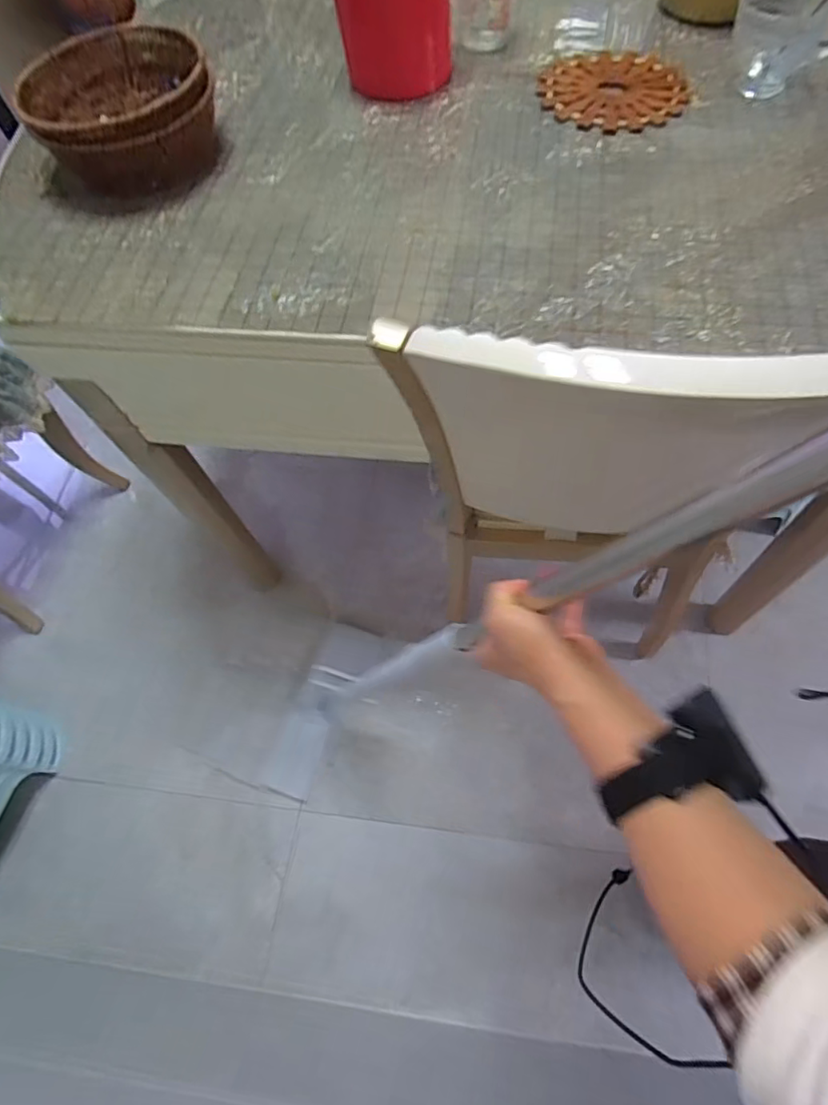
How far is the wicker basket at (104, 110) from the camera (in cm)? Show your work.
Edges: (16, 110), (215, 110)
Real span ~ 24.6 cm
Apparent span = 215 - 16 = 199 px
Focal length ~ 560 px
Distance = focal length * real span / apparent span = 560 * 24.6 / 199 = 69.2 cm
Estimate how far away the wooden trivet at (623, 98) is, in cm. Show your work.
Edges: (536, 92), (691, 92)
Real span ~ 20.3 cm
Apparent span = 691 - 536 = 155 px
Distance = focal length * real span / apparent span = 560 * 20.3 / 155 = 73.3 cm
